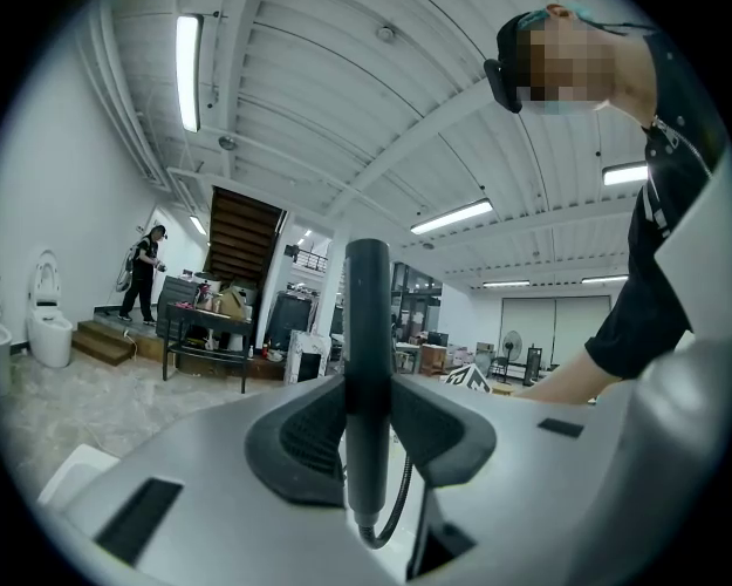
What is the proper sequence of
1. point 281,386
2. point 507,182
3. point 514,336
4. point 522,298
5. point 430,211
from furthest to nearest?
point 522,298, point 514,336, point 430,211, point 281,386, point 507,182

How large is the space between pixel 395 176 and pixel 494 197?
50.12 inches

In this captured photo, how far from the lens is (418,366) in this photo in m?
4.156

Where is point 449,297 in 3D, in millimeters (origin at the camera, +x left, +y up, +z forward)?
(-3078, -155, 6182)

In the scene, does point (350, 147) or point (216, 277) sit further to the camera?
point (216, 277)

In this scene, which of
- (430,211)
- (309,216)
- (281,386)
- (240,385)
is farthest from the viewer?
(309,216)

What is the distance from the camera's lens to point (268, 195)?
2.177 meters

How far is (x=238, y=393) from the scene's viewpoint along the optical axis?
1.581m

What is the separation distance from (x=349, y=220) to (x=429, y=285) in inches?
151.54

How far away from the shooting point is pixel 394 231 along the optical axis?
124.74 inches

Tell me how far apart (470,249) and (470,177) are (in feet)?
6.066

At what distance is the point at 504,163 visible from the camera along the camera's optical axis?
1.259 meters

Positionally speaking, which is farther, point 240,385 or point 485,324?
point 485,324

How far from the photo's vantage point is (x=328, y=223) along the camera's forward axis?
2826 mm

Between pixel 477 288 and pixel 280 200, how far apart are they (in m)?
6.204

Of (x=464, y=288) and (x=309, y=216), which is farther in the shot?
(x=464, y=288)

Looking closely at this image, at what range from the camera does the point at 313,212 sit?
2.584 meters

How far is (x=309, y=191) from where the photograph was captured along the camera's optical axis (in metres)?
2.375

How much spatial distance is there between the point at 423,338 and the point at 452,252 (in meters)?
3.275

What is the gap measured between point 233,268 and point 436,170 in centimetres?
425.1

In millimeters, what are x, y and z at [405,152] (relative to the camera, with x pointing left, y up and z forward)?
(-367, 1279, 1339)

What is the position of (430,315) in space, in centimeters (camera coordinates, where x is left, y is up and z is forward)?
(-220.0, -78.3, 580.3)

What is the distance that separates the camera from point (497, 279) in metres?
3.972
